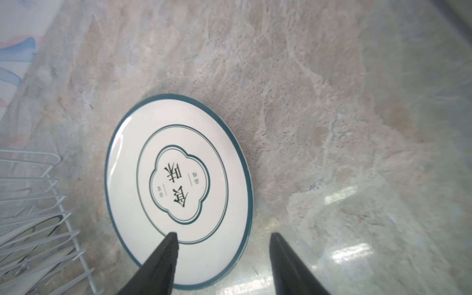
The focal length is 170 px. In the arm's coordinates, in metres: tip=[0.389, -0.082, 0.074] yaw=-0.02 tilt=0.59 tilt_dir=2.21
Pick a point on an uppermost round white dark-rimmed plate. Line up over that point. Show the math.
Uppermost round white dark-rimmed plate: at (177, 178)
Going straight down, the gripper lands at: (242, 212)
Offset right in the image ≈ -0.071 m
Offset up in the image ≈ 0.019 m
Image right, in the arm's axes = (cos(yaw), sin(yaw)) = (cos(-0.02), sin(-0.02)) = (1.000, -0.020)
Image up, in the arm's axes = (-sin(yaw), cos(yaw)) = (0.020, 1.000)
Move = offset right × image right + offset up × image up = -0.071 × (1.000, -0.020) + 0.019 × (0.020, 1.000) = (-0.071, 0.020) m
New position = tip + move = (0.389, -0.082) + (-0.071, 0.020) = (0.318, -0.062) m
Distance to move = √((-0.071)² + 0.020²) = 0.074 m
Lined up before moving (within 0.02 m)? 0.074 ≥ 0.02, so no
